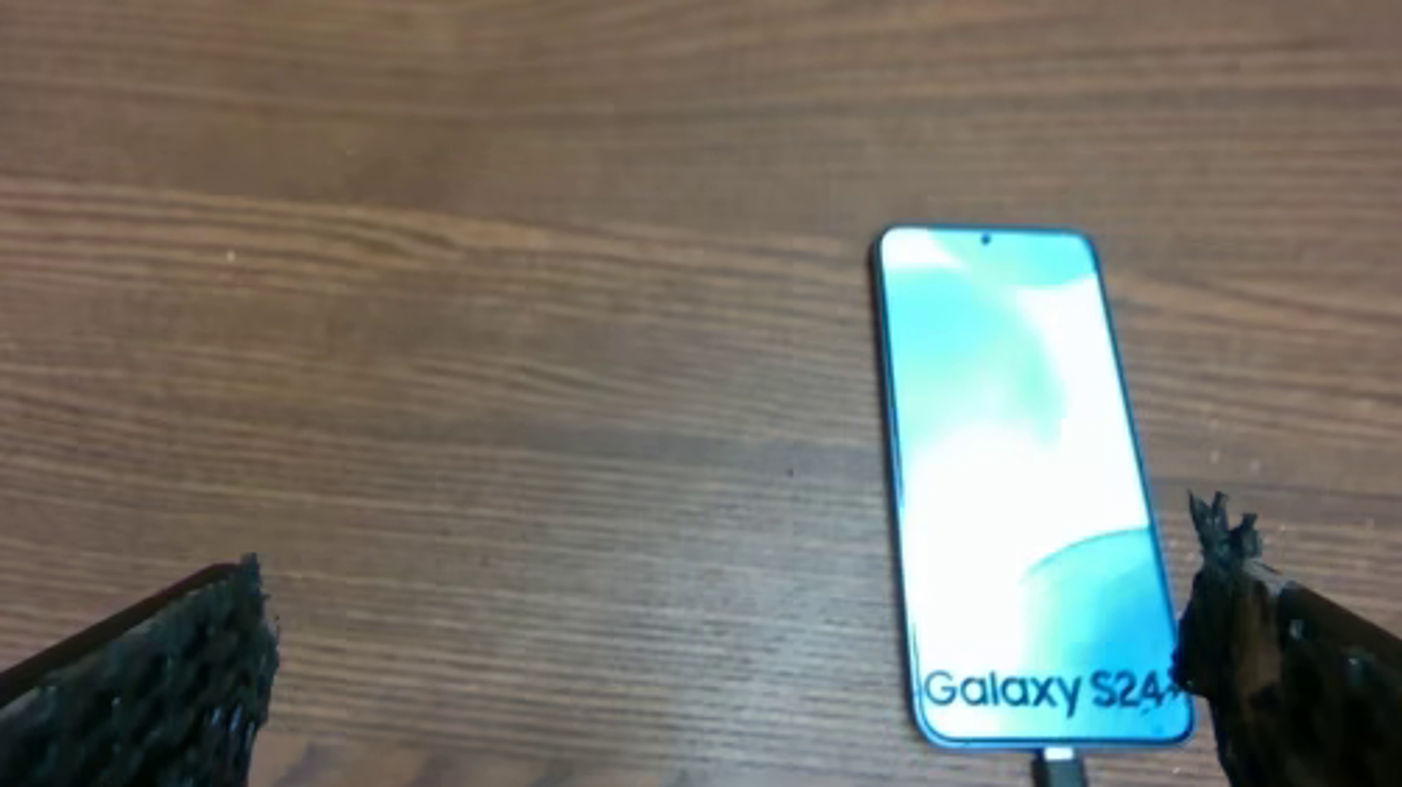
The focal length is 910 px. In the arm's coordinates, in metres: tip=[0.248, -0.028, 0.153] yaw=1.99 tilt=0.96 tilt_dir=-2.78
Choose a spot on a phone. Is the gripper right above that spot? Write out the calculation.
Phone: pixel (1034, 587)
Where the gripper would land: (654, 720)
Offset right in the picture: about 0.105 m
Offset up in the picture: about 0.035 m
Picture right, in the arm's axes = (cos(yaw), sin(yaw)) = (cos(1.99), sin(1.99)) = (-0.407, 0.913)
Picture up, in the arm's axes = (-sin(yaw), cos(yaw)) = (-0.913, -0.407)
Move = offset right * picture right + offset up * picture up = 0.105 * (-0.407, 0.913) + 0.035 * (-0.913, -0.407) = (-0.075, 0.082) m
Goal = tip + move = (0.248, -0.028) + (-0.075, 0.082) = (0.173, 0.054) m
Length of the move = sqrt((-0.075)^2 + 0.082^2) = 0.111 m
Lined up (within 0.02 m)? 0.111 >= 0.02, so no
